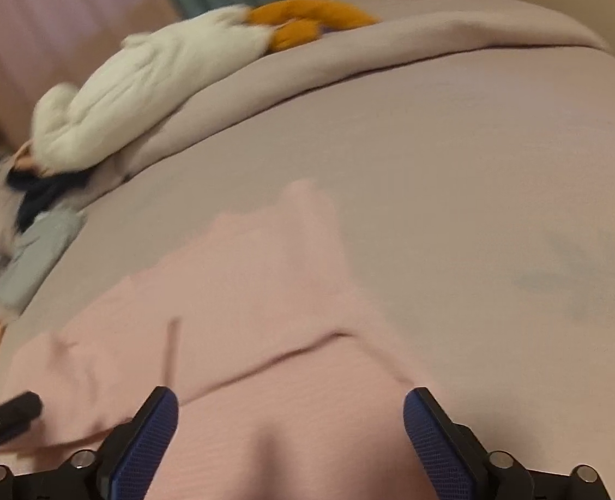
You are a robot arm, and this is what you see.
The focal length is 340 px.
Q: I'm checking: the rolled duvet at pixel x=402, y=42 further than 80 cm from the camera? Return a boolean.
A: False
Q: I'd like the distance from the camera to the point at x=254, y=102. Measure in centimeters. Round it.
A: The z-distance from the camera to the point at x=254, y=102 is 53 cm.
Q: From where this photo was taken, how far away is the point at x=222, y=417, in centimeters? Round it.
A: Relative to the camera, the point at x=222, y=417 sits at a depth of 19 cm.
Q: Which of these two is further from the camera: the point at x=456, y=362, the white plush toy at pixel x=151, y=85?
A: Between the point at x=456, y=362 and the white plush toy at pixel x=151, y=85, the object deeper in the scene is the white plush toy at pixel x=151, y=85.
